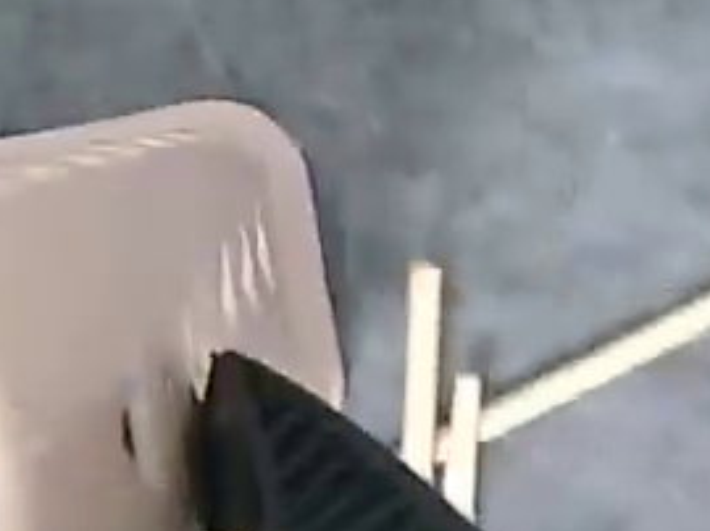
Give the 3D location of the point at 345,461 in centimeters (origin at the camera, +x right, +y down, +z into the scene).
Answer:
(-0.1, 1.8, 11.3)

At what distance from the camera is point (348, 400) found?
0.231 metres

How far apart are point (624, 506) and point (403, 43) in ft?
0.314

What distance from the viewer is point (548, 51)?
21.6 cm

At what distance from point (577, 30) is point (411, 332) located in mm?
63

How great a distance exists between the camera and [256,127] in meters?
0.220

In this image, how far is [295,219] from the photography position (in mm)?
222

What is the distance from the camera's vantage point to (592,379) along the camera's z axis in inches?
8.86

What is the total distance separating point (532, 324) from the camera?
0.225 meters

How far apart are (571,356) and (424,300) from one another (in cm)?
2.9

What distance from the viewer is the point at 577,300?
224 millimetres

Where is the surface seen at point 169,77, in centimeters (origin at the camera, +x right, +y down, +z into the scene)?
(-3.5, -3.6, 22.2)

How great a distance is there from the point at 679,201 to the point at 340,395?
0.071 meters

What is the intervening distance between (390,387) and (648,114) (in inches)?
2.73

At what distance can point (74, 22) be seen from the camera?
0.222 meters

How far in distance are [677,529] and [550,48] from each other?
92mm

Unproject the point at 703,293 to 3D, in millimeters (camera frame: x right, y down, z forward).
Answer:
(63, 5, 221)

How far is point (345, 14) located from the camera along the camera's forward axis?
0.217 meters
